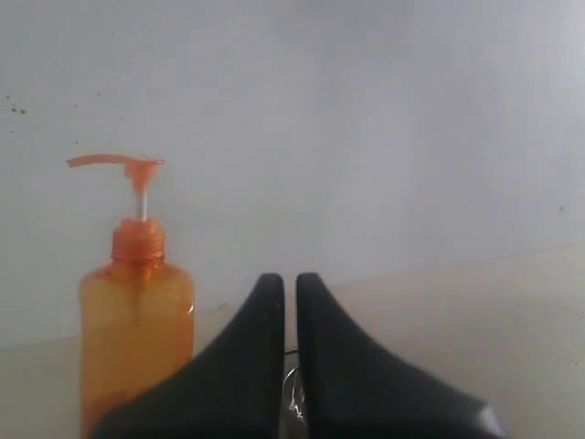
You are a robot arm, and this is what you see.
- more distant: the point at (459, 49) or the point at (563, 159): The point at (563, 159)
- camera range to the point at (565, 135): 30 inches
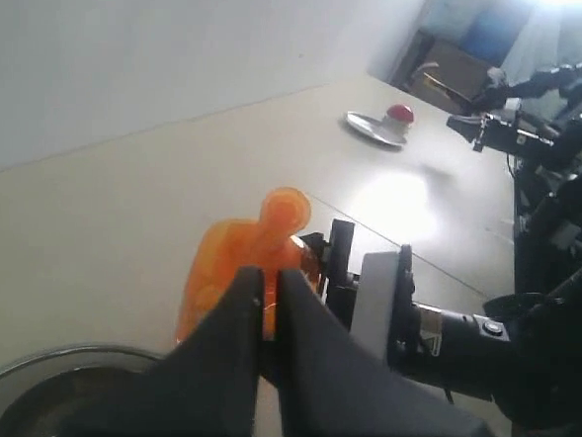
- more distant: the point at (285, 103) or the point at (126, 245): The point at (285, 103)
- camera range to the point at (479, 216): 40 inches
